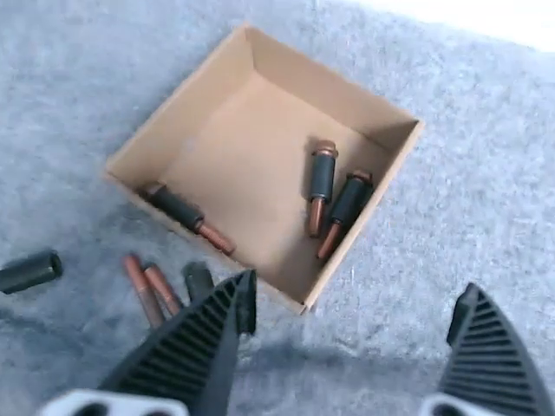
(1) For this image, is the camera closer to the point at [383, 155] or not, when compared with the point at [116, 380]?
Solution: No.
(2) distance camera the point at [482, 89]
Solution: That's 36.3 cm.
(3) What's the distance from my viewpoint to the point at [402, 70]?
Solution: Roughly 36.7 cm from the viewpoint.
